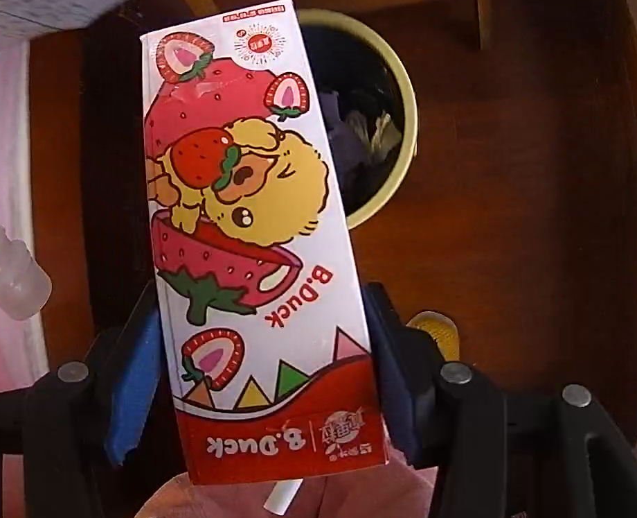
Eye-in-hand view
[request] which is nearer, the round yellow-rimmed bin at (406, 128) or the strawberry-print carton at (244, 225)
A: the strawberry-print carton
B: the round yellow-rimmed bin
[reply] A
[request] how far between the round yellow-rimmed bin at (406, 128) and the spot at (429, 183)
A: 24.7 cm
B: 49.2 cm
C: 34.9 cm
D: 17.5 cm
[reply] A
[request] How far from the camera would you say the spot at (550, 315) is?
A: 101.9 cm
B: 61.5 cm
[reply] B
